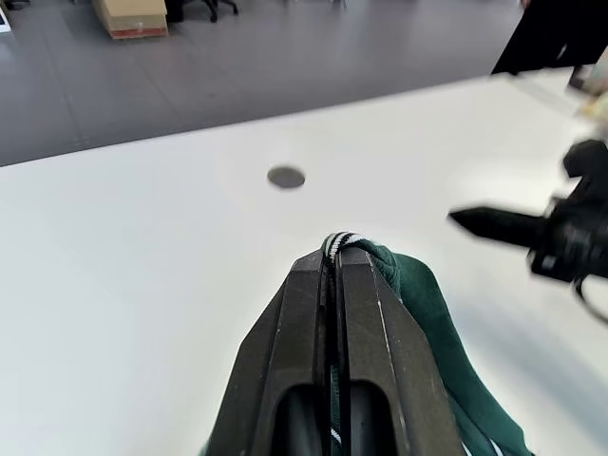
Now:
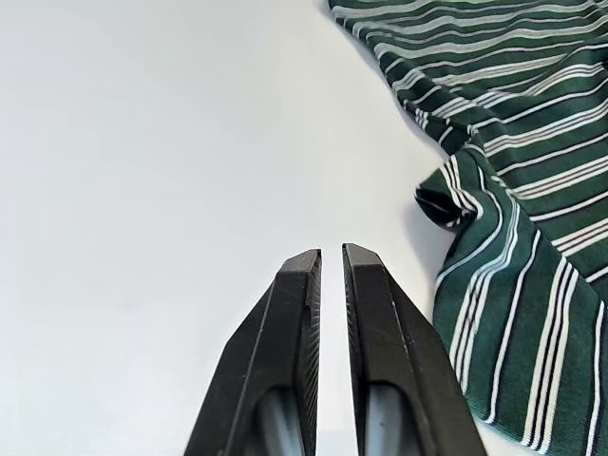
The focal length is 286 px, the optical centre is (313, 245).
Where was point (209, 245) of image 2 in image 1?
out of view
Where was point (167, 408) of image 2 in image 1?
out of view
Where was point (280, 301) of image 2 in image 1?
on the gripper
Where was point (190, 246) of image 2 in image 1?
out of view
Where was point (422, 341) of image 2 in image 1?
on the gripper
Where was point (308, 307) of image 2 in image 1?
on the gripper
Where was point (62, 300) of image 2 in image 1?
out of view
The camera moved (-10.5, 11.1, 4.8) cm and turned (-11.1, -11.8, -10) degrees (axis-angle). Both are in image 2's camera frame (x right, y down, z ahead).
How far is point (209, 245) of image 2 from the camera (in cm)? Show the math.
In image 1: out of view, so can't triangulate
Estimated depth ≈ 18.5 cm
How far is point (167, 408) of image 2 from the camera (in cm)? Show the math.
In image 1: out of view, so can't triangulate
Estimated depth ≈ 14.4 cm
